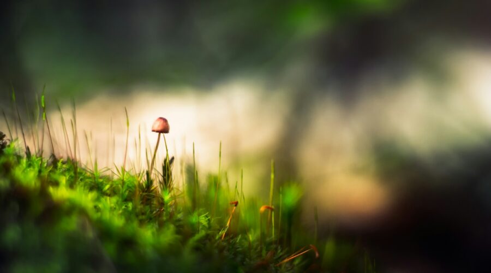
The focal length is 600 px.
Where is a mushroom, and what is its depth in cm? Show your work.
Position in the image: (160, 129)
Opposite edges: (150, 176), (162, 117)
Size in the image = sqrt((162 - 150)^2 + (176 - 117)^2) = 60 px
True size ≈ 3.1 cm
Distance from the camera = focal length * true size / size in the image = 600 * 3.1 / 60 = 31.0 cm
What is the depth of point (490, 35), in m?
0.34
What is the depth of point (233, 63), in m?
0.37
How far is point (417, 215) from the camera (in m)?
0.34
